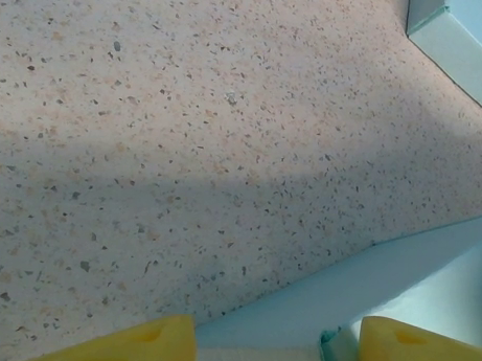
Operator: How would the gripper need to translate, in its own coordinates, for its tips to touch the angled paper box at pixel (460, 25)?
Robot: right 15.5 centimeters, up 3.9 centimeters, forward 30.6 centimeters
